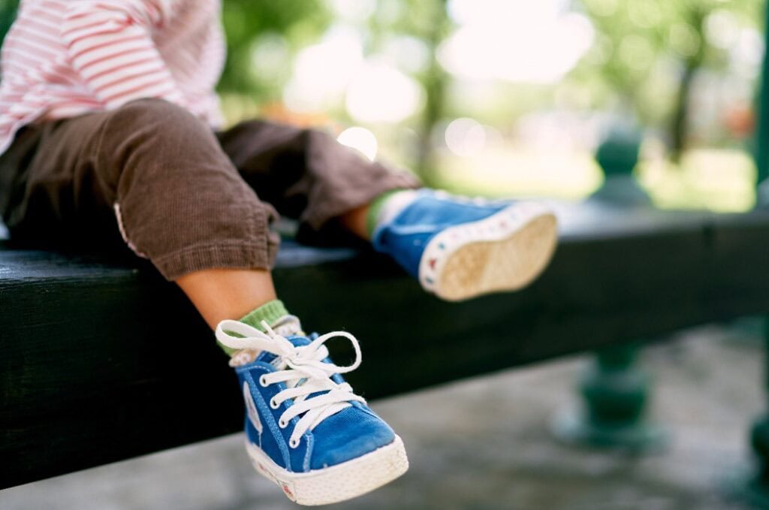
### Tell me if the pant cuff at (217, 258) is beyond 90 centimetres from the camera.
nope

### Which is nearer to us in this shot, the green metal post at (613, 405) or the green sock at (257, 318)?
The green sock is closer to the camera.

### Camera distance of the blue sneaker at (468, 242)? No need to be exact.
The depth is 74 centimetres.

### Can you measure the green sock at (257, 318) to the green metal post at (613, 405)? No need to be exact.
Around 75 centimetres, point to point.

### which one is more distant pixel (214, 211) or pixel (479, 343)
My answer is pixel (479, 343).

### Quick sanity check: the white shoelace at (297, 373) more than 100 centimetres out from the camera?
nope

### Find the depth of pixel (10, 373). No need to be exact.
The depth is 66 centimetres.

